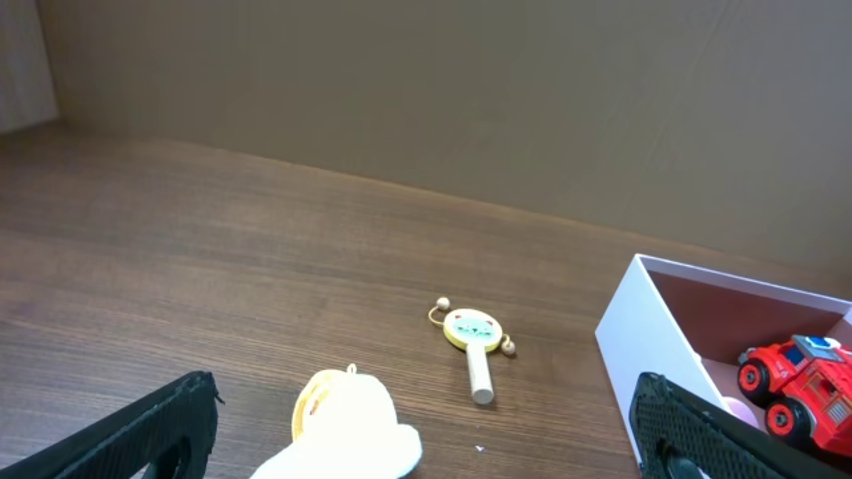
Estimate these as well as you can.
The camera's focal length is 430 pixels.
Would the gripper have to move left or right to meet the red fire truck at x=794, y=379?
I'd say right.
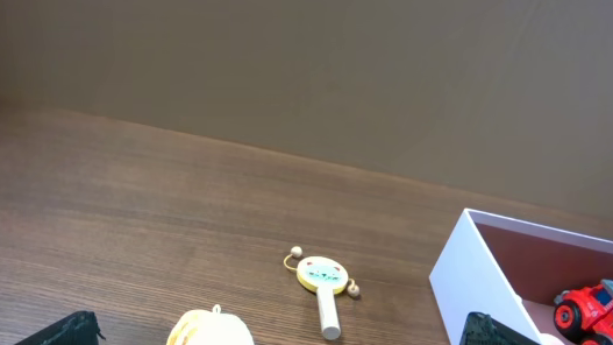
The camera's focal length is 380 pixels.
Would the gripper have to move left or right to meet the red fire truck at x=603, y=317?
I'd say right.
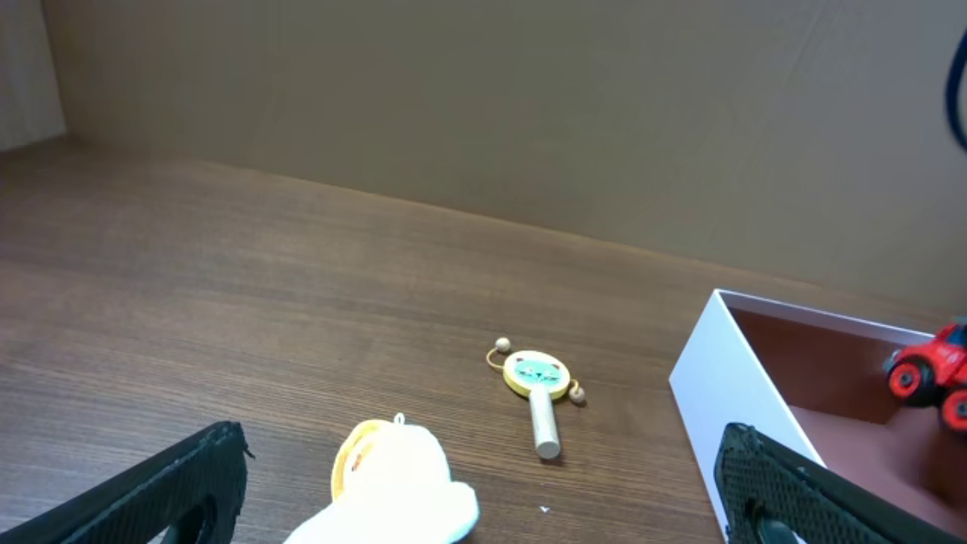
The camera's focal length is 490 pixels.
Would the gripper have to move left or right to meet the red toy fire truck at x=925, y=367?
I'd say right.
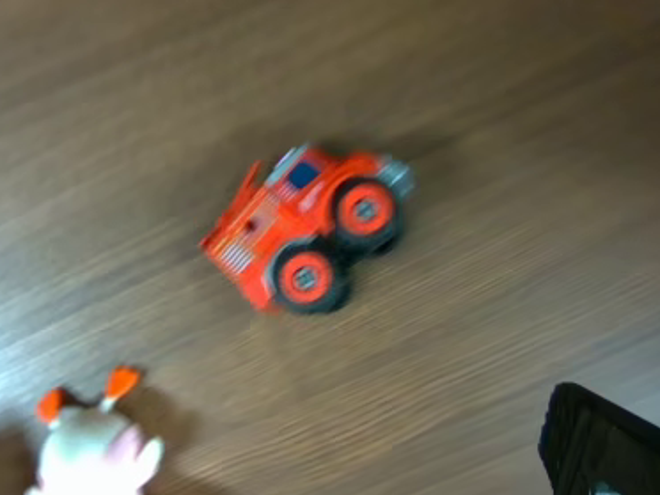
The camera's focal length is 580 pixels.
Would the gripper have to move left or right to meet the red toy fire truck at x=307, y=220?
I'd say right.
